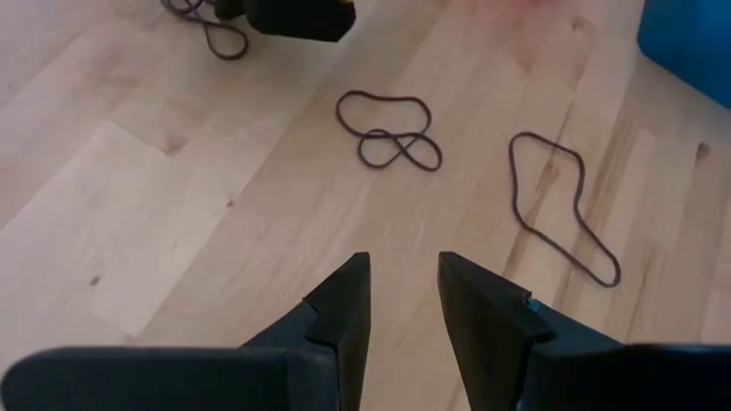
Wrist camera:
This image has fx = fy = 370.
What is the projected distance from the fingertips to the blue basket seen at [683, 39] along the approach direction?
approx. 10.9 inches
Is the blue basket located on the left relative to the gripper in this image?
no
